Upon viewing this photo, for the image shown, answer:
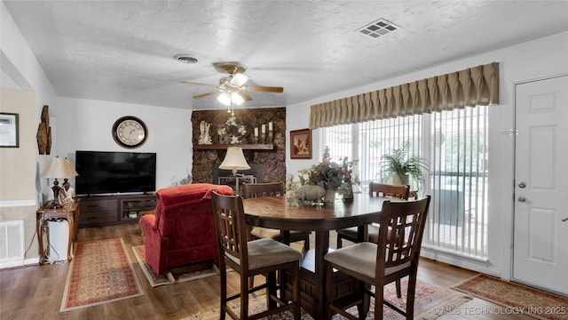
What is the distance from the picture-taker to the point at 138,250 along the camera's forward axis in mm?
4125

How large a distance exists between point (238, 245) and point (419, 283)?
2.15m

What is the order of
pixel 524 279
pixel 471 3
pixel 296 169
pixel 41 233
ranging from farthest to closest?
pixel 296 169
pixel 41 233
pixel 524 279
pixel 471 3

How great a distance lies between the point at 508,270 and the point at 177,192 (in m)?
3.46

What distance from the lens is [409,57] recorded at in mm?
3336

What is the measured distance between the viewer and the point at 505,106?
10.3ft

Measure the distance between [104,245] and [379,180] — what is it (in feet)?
13.5

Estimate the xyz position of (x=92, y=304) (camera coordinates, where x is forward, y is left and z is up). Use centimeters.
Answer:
(257, 164, -124)

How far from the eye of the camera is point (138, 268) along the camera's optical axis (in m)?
3.41

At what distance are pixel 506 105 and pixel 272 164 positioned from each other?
4.14 m

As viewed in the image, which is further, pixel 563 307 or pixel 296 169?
pixel 296 169

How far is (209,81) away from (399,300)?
3583 millimetres

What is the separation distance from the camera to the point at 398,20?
247cm

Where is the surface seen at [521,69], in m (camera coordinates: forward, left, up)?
(3.01, -2.38, 0.90)

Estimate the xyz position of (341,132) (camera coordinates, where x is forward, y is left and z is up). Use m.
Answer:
(5.15, -0.99, 0.47)

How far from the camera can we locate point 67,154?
219 inches

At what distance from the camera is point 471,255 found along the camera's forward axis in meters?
3.44

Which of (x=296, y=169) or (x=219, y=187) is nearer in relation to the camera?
(x=219, y=187)

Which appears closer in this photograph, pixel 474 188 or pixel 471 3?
pixel 471 3

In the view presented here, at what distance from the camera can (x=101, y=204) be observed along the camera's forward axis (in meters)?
5.48

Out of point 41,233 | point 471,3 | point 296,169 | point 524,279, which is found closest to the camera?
point 471,3

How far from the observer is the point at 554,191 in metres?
2.83

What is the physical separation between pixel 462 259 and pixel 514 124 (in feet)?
5.26
